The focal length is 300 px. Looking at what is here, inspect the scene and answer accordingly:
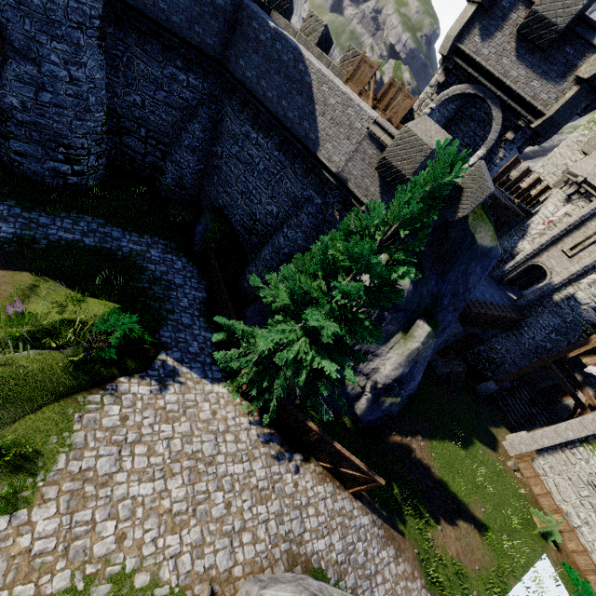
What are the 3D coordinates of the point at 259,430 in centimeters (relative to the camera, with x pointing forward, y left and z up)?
(1104, 143, -492)

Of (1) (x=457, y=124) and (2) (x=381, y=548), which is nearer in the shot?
(2) (x=381, y=548)

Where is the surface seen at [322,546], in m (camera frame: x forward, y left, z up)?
(10.12, -0.84, -8.43)

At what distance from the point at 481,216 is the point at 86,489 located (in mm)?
17977

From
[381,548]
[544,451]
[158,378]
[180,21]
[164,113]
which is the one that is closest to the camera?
[158,378]

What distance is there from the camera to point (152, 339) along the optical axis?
34.7 feet

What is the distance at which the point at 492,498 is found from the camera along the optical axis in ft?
57.6

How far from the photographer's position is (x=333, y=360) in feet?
30.9

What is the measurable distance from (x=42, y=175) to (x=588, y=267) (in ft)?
107

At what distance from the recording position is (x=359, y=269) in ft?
27.1

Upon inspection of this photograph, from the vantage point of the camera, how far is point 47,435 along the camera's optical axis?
7.24m

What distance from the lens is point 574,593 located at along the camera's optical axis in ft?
53.9

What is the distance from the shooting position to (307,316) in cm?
870

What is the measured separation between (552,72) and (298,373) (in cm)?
1462

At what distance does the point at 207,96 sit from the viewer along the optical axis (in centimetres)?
1585

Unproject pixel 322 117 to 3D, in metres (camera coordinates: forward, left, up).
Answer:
(12.52, -1.04, 7.57)

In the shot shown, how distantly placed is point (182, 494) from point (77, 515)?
2381 millimetres

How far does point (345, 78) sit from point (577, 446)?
25.4 m

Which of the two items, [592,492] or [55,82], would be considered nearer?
[55,82]

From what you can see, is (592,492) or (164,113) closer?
(164,113)

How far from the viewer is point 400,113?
1424cm

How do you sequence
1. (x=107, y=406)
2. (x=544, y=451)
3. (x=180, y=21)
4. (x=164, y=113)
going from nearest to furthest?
(x=107, y=406)
(x=180, y=21)
(x=164, y=113)
(x=544, y=451)

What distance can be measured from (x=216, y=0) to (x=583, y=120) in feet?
335
